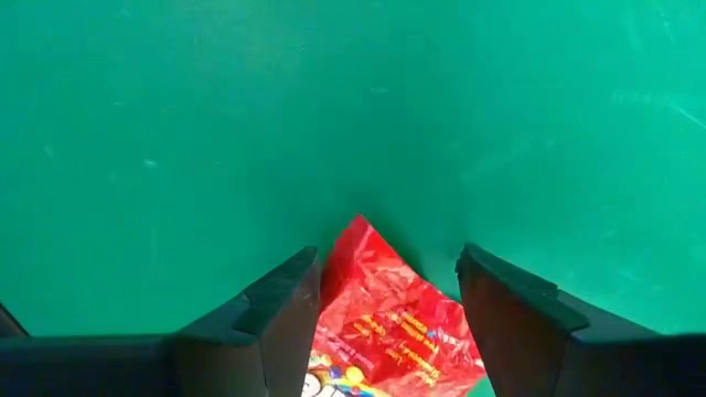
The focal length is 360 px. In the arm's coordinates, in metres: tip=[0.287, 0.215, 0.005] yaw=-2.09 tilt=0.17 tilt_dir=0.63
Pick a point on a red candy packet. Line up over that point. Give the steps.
Red candy packet: pixel (385, 320)
Going straight down, the gripper lands at: (394, 258)
Offset right in the image ≈ -0.002 m
Offset up in the image ≈ -0.017 m
Image right, in the arm's axes = (cos(yaw), sin(yaw)) = (cos(-2.09), sin(-2.09)) = (-0.496, -0.868)
Image up, in the arm's axes = (-sin(yaw), cos(yaw)) = (0.868, -0.496)
Move = offset right × image right + offset up × image up = -0.002 × (-0.496, -0.868) + (-0.017) × (0.868, -0.496) = (-0.014, 0.010) m
New position = tip + move = (0.287, 0.215) + (-0.014, 0.010) = (0.273, 0.225) m
Length of the move = √((-0.014)² + 0.010²) = 0.017 m
Lined up to begin with (within 0.02 m)? 0.017 < 0.02, so yes
